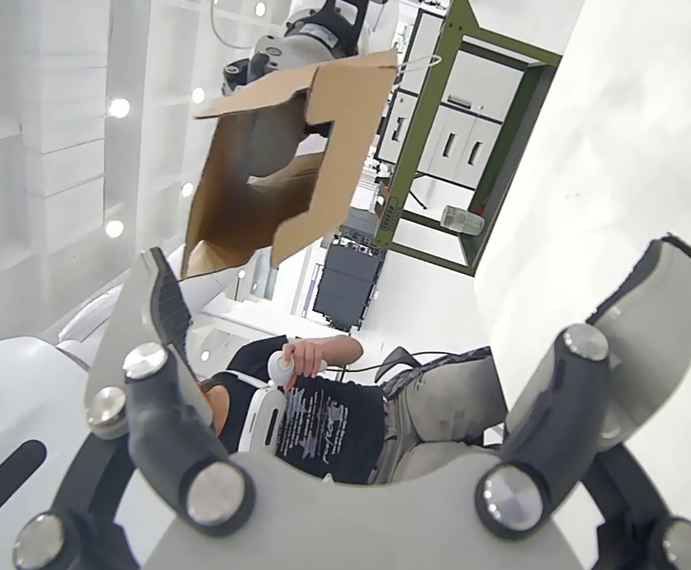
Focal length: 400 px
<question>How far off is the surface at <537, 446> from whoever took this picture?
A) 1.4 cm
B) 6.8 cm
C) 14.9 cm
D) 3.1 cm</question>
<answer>B</answer>
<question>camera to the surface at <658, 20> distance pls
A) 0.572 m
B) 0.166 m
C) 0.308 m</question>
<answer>C</answer>
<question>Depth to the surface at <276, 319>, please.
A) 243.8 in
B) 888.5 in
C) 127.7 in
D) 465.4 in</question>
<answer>A</answer>
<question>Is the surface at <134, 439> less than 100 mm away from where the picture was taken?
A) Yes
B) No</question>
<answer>A</answer>
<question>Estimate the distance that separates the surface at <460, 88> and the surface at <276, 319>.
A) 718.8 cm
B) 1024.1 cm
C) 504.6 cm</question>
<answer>C</answer>
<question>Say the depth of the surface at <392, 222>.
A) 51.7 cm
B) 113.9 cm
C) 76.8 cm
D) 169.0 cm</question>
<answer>B</answer>
